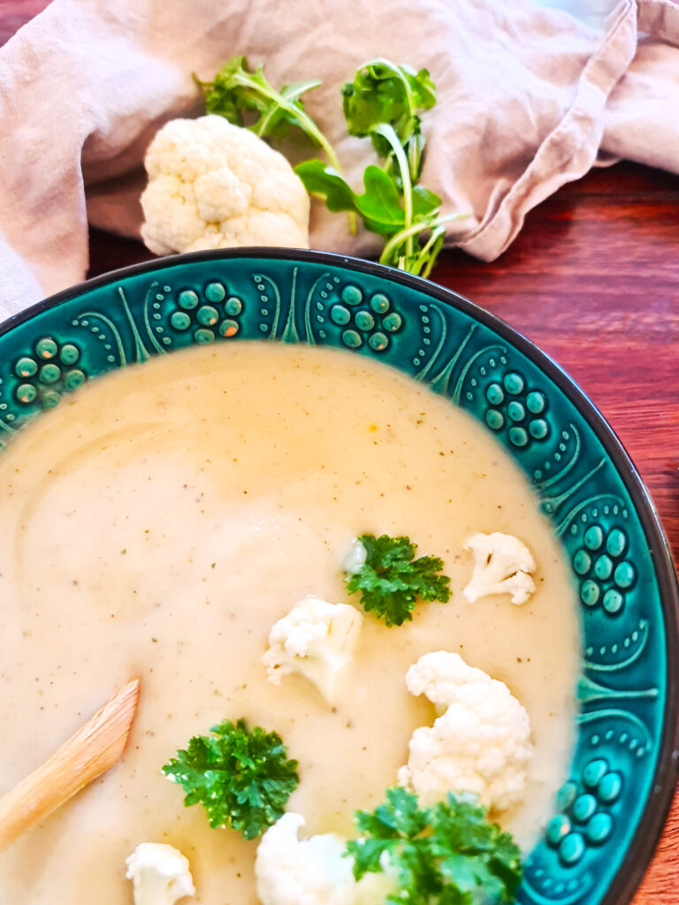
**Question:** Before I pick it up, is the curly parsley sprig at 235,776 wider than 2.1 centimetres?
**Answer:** yes

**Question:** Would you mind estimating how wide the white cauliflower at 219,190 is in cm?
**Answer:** That'd be about 6.2 centimetres.

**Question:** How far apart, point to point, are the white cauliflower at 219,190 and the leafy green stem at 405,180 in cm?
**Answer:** It's about 6.8 centimetres.

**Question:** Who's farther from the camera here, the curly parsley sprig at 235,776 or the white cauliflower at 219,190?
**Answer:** The white cauliflower, I'd say.

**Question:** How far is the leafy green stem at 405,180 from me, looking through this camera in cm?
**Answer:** Looks like 46.0 centimetres.

